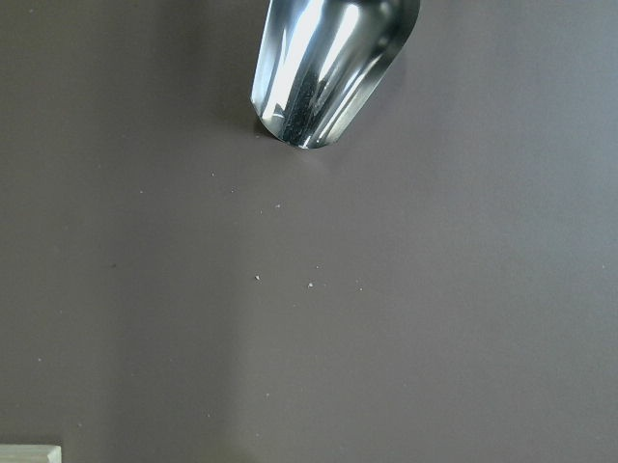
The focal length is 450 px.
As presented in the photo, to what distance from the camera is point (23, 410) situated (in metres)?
0.33

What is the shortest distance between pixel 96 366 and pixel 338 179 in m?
0.23

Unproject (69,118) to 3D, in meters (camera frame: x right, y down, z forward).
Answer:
(-0.178, -0.083, 0.330)

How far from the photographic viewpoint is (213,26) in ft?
1.09

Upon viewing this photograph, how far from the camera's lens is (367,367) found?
33.4 centimetres

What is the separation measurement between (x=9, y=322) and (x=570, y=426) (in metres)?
0.43

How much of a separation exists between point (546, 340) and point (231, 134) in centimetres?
28.2

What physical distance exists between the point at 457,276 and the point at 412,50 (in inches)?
6.78

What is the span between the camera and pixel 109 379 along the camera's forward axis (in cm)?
33.1

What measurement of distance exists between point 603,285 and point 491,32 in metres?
0.21

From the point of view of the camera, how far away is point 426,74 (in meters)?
0.33

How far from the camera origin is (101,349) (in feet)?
1.08

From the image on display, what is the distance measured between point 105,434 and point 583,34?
468mm

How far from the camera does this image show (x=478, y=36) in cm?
33.4

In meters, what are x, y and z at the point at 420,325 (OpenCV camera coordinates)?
(0.083, 0.072, 0.334)

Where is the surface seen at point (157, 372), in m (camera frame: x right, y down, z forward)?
(-0.113, 0.106, 0.331)

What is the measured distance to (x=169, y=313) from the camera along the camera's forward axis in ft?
1.09

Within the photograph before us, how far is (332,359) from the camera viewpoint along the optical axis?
1.094 feet
